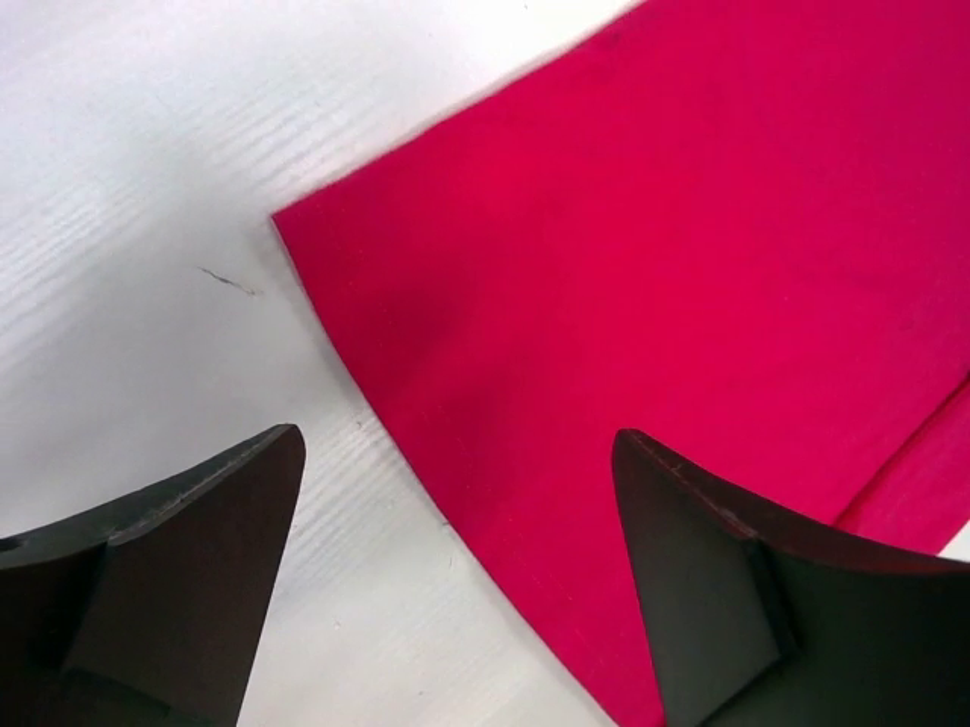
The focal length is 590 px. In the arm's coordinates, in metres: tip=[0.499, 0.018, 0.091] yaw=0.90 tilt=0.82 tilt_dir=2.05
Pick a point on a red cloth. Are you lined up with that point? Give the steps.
Red cloth: pixel (691, 235)
Going straight down, the gripper lands at: (392, 398)
Offset right in the image: about 0.123 m
Offset up in the image: about 0.059 m
Image right, in the arm's axes = (cos(yaw), sin(yaw)) = (cos(0.90), sin(0.90)) = (0.622, 0.783)
Image up, in the arm's axes = (-sin(yaw), cos(yaw)) = (-0.783, 0.622)
Move = offset right * image right + offset up * image up = 0.123 * (0.622, 0.783) + 0.059 * (-0.783, 0.622) = (0.030, 0.133) m
Goal = tip + move = (0.499, 0.018) + (0.030, 0.133) = (0.529, 0.151) m
Distance to move = sqrt(0.030^2 + 0.133^2) = 0.136 m
Lined up (within 0.02 m)? 0.136 >= 0.02, so no
